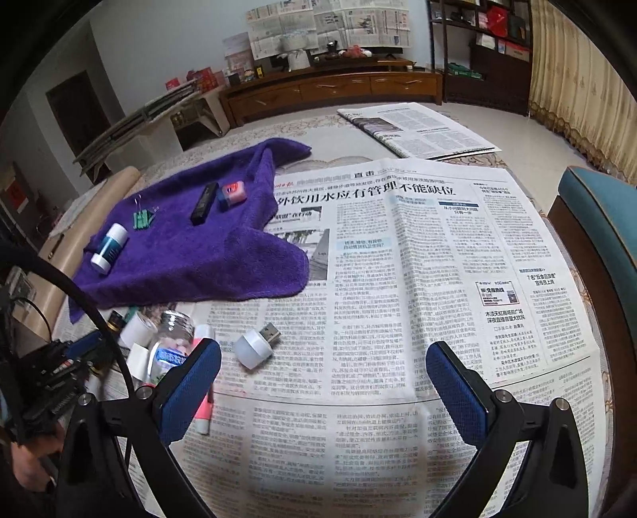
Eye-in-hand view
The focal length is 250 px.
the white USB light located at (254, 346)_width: 2.4 centimeters
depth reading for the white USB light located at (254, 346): 15.2 centimeters
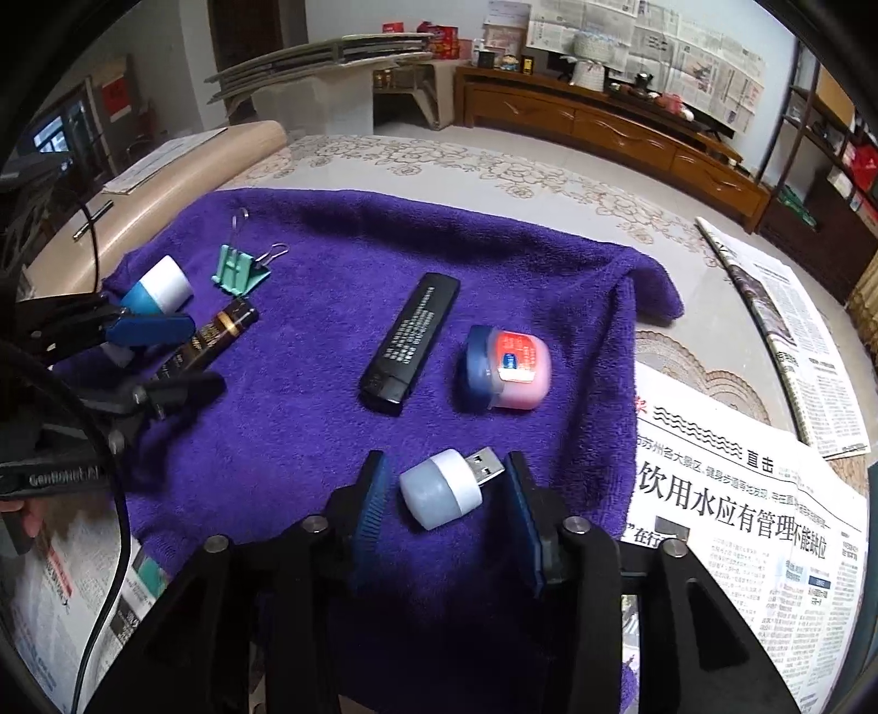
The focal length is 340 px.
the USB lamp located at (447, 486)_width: 2.2 centimeters
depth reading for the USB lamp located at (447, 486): 10.2 centimeters
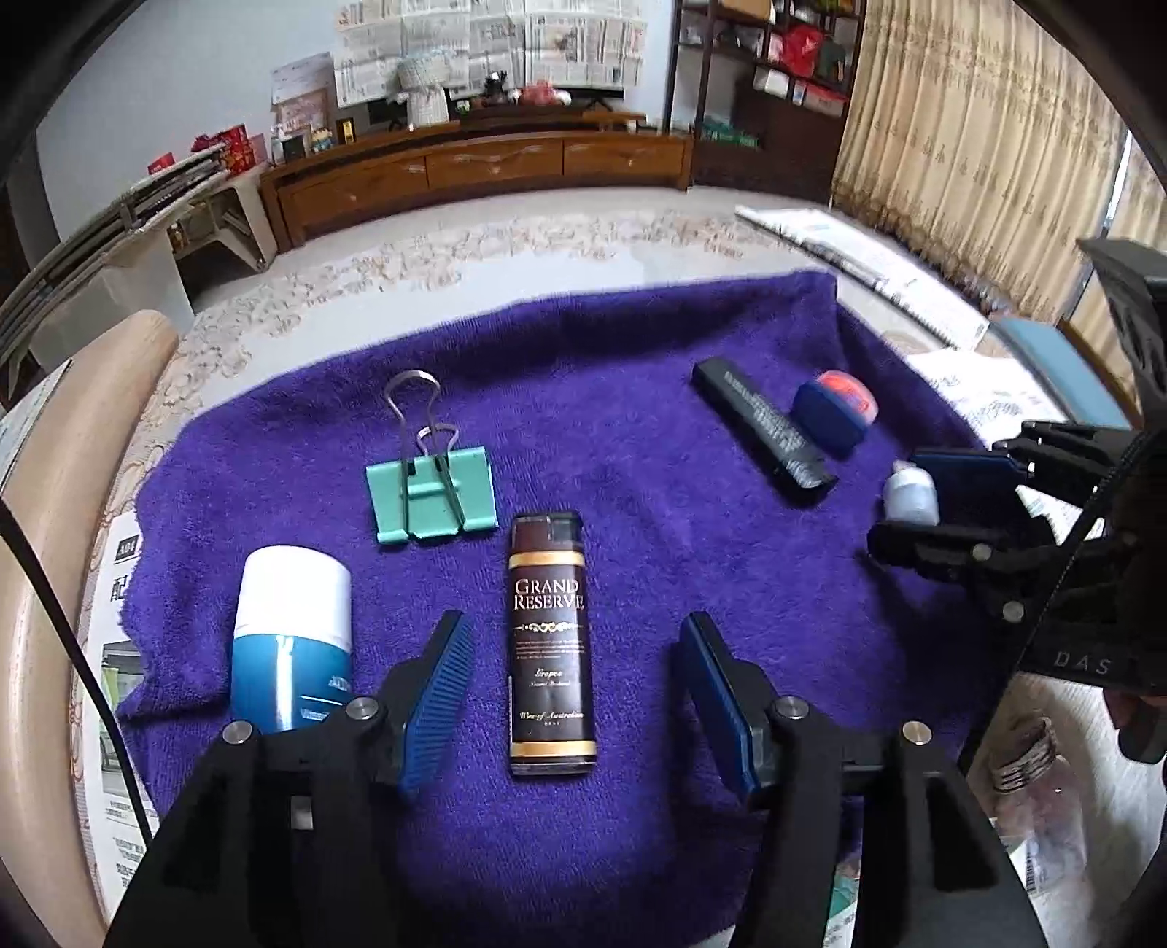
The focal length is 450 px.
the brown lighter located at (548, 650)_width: 2.2 centimeters
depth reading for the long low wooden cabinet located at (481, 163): 135.7 centimeters
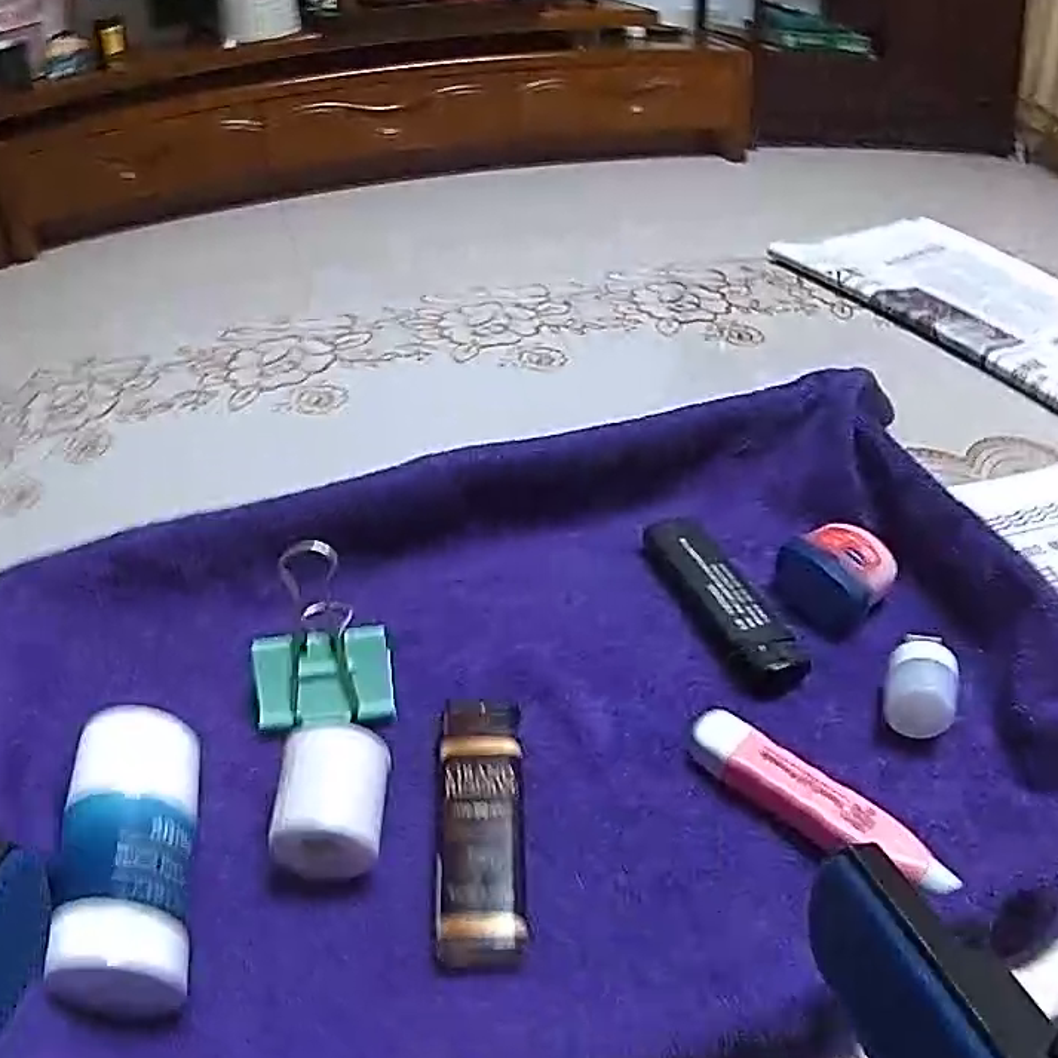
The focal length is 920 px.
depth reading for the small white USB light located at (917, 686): 23.8 centimeters
